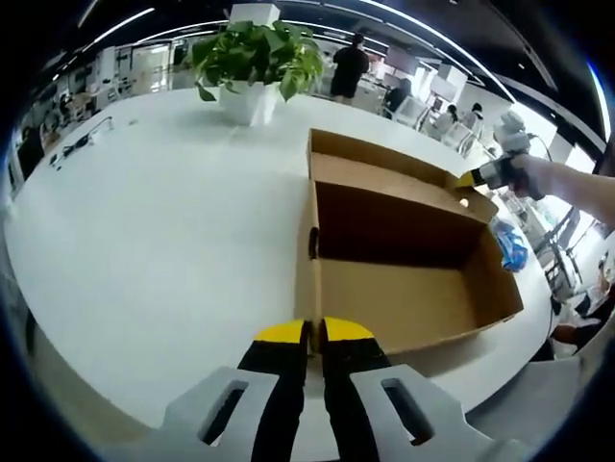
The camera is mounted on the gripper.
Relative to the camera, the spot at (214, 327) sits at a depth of 161 mm.
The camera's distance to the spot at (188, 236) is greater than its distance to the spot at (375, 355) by 149 mm.
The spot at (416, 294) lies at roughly 221 mm from the camera.
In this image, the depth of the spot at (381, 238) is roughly 240 mm.
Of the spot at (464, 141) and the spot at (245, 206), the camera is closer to the spot at (245, 206).
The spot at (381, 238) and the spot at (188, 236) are 240 mm apart.
